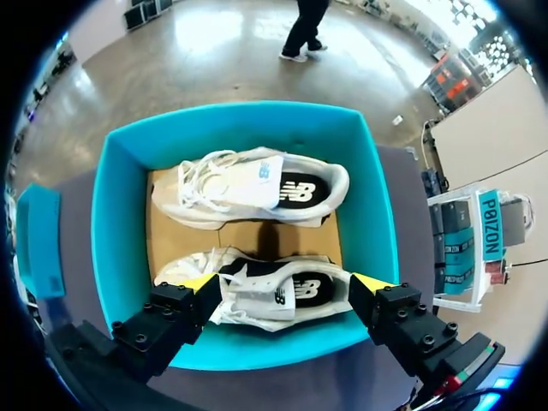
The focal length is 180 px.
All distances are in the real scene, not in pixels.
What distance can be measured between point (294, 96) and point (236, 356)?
1.668 meters

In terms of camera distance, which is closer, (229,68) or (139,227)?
(139,227)

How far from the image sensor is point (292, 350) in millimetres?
158

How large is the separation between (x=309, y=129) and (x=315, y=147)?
5.0cm

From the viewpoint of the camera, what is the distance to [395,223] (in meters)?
0.362

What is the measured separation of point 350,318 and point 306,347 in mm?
84

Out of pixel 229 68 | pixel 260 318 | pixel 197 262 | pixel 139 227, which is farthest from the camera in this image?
pixel 229 68

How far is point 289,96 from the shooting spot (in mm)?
1333

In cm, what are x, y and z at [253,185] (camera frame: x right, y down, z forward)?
(-3.5, -2.7, 18.8)

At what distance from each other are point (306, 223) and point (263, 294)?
5.70 inches

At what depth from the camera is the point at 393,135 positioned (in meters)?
1.487

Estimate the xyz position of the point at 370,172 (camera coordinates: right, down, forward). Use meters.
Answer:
(0.112, -0.050, 0.217)

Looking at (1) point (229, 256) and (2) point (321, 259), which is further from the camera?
(2) point (321, 259)

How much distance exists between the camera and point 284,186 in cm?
26.7

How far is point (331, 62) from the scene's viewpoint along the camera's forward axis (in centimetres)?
162.2

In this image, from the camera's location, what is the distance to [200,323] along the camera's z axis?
2.95 inches

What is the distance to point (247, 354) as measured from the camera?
15.2 cm

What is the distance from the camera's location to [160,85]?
44.75 inches

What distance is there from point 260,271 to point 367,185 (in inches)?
7.02

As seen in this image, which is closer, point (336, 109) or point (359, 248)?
point (336, 109)

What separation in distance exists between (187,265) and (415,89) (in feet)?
12.145

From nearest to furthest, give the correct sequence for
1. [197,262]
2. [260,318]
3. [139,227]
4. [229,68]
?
[260,318]
[197,262]
[139,227]
[229,68]

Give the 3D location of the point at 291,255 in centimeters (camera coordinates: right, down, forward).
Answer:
(0.9, 7.5, 29.6)
